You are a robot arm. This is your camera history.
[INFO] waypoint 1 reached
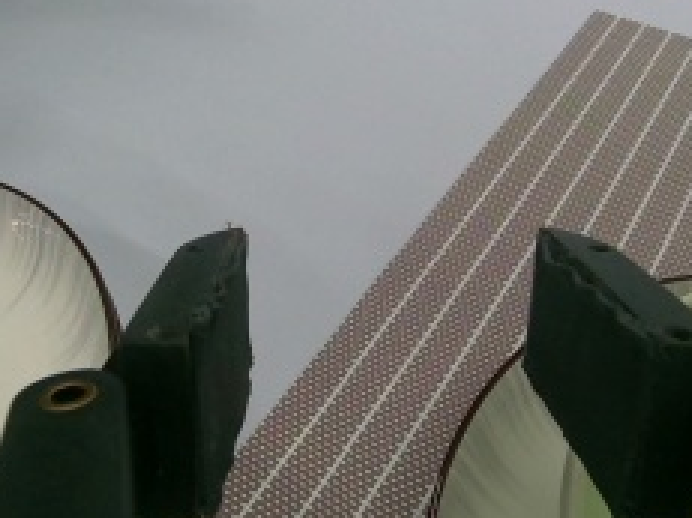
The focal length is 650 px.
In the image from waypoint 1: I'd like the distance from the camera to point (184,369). 70mm
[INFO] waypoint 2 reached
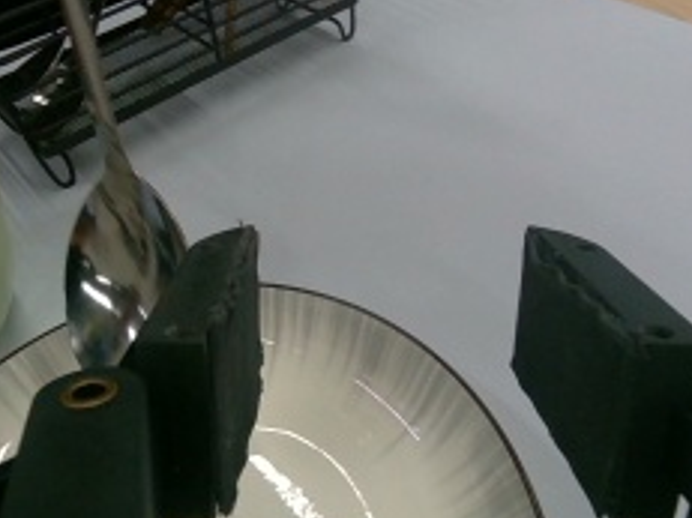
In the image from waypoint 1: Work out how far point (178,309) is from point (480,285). 156mm
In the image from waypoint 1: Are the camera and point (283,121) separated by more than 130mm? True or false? true
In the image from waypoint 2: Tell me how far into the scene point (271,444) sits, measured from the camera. 206mm
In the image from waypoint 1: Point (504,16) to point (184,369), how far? 301mm
